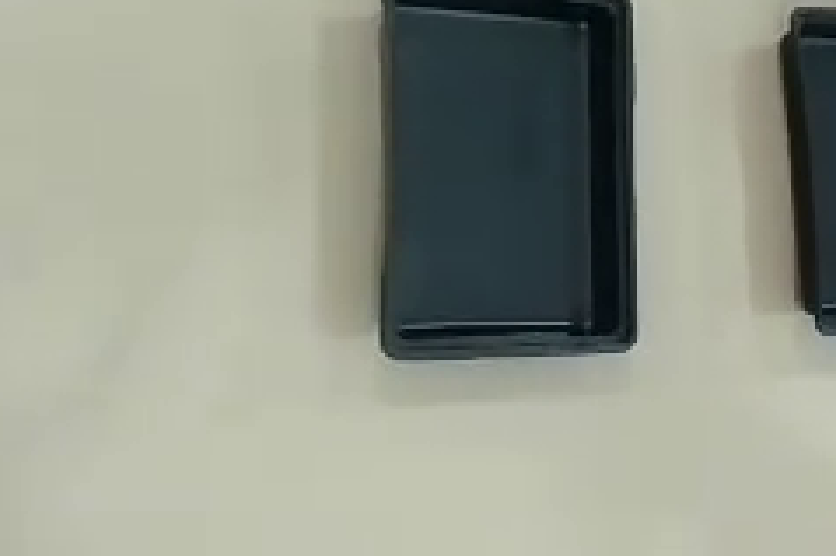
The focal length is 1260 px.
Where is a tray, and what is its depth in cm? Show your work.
Pixel: (508, 75)
Opposite edges: (386, 164), (631, 164)
Size in pixels = 631 - 386 = 245 px
True size ~ 12.9 cm
Depth = focal length * true size / size in pixels = 1260 * 12.9 / 245 = 66.3 cm
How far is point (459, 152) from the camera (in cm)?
63.8
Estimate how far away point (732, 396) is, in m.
0.711
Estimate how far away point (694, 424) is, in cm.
69.9
